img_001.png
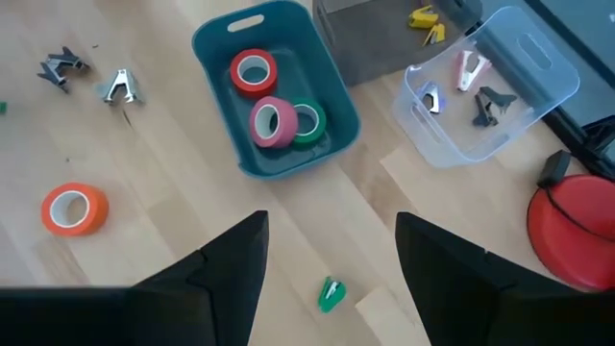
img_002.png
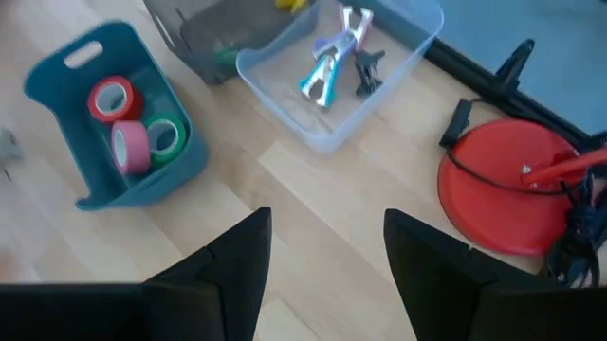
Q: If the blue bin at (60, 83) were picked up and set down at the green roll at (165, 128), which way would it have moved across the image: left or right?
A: Right.
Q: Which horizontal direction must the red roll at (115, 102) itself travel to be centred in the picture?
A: Right.
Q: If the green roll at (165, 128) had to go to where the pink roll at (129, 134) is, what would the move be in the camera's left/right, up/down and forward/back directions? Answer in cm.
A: Left 2.1 cm, then down 1.2 cm, then back 4.5 cm.
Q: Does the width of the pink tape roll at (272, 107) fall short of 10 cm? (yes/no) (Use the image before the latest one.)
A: Yes.
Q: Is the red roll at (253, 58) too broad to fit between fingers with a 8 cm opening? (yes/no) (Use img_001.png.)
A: No.
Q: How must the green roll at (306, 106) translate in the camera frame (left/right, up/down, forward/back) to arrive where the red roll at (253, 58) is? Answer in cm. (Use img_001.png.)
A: Left 7.0 cm, then up 6.6 cm, then forward 0.8 cm.
